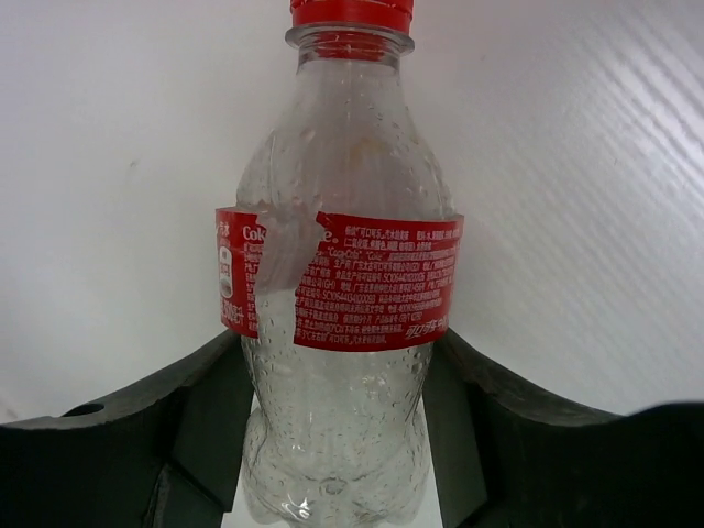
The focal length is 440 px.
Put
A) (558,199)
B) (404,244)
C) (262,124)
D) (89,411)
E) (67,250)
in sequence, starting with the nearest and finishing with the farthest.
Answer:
(89,411)
(404,244)
(558,199)
(262,124)
(67,250)

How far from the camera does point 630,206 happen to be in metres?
0.135

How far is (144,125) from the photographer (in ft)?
0.606

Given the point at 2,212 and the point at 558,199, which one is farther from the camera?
the point at 2,212

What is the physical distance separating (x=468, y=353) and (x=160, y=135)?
15.6 centimetres

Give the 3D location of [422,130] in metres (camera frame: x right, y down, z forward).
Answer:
(0.024, -0.047, 0.149)

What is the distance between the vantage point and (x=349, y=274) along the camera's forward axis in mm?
97

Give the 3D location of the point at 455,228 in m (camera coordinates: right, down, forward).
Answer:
(0.025, -0.010, 0.108)

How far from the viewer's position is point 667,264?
0.446ft

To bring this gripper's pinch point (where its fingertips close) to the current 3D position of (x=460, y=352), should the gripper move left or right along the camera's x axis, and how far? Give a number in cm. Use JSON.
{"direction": "right", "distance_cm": 3.1}

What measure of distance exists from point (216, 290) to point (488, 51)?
0.470ft

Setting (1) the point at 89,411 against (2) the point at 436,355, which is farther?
(2) the point at 436,355

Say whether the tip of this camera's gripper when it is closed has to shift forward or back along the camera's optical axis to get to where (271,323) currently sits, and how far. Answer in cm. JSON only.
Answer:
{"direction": "back", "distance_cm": 4.4}

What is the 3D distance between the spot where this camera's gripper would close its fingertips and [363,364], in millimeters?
42

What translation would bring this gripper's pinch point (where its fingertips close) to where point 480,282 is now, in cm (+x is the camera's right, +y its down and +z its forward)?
(5.1, -1.4, 0.7)

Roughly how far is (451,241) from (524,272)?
0.186ft

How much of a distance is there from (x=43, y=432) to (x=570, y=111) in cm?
14.9

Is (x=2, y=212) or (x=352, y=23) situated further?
(x=2, y=212)

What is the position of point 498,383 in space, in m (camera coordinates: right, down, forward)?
(0.029, 0.023, 0.085)

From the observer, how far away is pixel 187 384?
86 mm

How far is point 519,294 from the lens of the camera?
6.03 inches

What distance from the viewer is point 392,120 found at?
0.346 feet

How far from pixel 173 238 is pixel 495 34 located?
152 mm

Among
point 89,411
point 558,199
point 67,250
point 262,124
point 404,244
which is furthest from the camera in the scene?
point 67,250

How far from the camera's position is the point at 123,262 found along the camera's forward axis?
20.9 cm

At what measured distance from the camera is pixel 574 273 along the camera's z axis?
145mm
